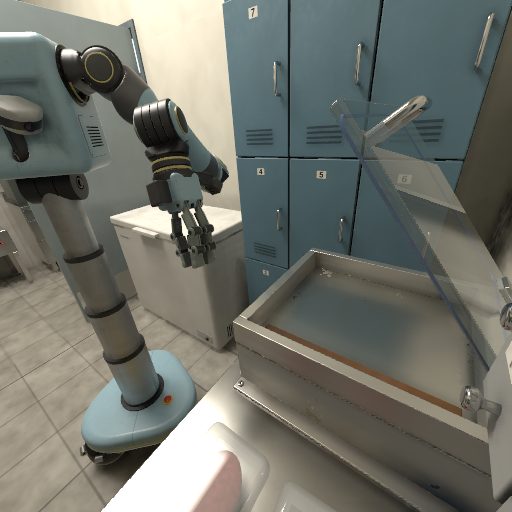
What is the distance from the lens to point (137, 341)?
105.2cm

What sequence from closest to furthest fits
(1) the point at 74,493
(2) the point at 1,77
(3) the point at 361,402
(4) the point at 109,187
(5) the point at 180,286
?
(3) the point at 361,402 → (2) the point at 1,77 → (1) the point at 74,493 → (5) the point at 180,286 → (4) the point at 109,187

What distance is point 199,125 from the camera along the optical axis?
1.832 metres

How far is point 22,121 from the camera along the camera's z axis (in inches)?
22.45

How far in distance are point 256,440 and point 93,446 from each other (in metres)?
1.012

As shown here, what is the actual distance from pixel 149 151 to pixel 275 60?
82.4cm

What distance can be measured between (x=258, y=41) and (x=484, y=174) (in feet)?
3.535

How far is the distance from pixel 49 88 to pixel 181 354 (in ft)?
5.147

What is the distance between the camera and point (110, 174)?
1.940 m

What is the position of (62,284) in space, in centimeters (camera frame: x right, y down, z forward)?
(-205.9, 30.3, 264.5)

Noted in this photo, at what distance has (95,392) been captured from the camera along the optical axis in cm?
150.5

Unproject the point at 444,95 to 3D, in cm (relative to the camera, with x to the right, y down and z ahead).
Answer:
(54.4, -46.3, 71.7)

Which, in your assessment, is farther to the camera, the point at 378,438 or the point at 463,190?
the point at 463,190

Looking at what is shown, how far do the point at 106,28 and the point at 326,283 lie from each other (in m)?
2.301

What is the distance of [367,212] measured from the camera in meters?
0.973

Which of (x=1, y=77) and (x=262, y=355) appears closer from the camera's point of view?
(x=262, y=355)

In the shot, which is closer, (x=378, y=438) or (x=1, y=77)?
(x=378, y=438)

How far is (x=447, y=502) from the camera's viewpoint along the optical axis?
0.338 metres

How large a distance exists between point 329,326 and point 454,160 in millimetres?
701

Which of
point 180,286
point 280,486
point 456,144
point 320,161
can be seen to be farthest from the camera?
point 180,286

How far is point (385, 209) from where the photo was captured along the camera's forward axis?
0.931 m

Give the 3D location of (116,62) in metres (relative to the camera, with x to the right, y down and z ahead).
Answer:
(-0.339, -0.470, 0.604)

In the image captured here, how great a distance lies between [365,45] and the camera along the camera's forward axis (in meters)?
0.772
